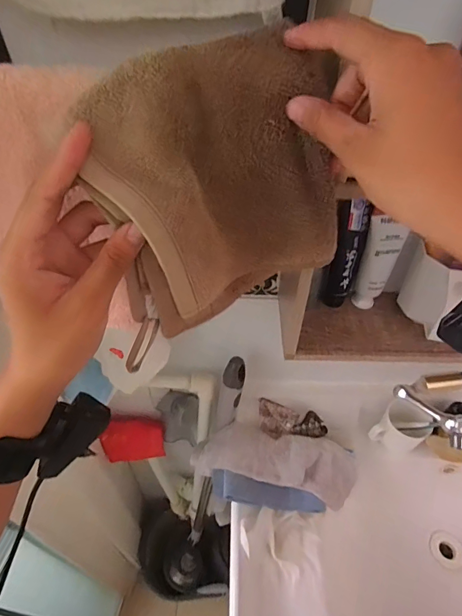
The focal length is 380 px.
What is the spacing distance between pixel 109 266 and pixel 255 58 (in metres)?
0.148

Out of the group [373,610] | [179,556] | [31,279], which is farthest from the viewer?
[179,556]

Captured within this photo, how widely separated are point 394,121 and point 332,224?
0.340ft

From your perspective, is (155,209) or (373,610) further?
(373,610)

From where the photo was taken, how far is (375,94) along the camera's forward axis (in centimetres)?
18.4

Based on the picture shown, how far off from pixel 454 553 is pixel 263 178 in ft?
2.651

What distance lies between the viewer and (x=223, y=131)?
0.227 metres

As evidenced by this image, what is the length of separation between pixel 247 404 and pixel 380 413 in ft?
0.792

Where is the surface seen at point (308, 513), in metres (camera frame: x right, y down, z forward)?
(0.126, 0.335, 0.614)

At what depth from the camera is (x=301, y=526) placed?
0.603 meters

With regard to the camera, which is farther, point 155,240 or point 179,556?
point 179,556

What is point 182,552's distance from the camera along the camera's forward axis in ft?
3.939

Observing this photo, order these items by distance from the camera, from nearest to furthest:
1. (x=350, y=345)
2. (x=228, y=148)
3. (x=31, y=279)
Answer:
1. (x=31, y=279)
2. (x=228, y=148)
3. (x=350, y=345)

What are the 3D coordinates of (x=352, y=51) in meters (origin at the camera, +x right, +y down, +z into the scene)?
(0.060, -0.127, 0.186)

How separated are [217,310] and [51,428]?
0.153 metres

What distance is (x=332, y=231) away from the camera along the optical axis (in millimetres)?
286

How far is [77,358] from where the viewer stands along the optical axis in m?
0.234

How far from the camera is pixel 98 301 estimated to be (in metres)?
0.222

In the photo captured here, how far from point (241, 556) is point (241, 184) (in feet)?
1.770

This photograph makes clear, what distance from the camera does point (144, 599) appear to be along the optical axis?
3.846 ft

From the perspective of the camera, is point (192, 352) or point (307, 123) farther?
point (192, 352)

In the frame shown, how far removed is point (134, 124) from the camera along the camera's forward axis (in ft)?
0.682

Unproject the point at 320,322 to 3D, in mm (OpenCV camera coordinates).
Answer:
(116, 20, 492)
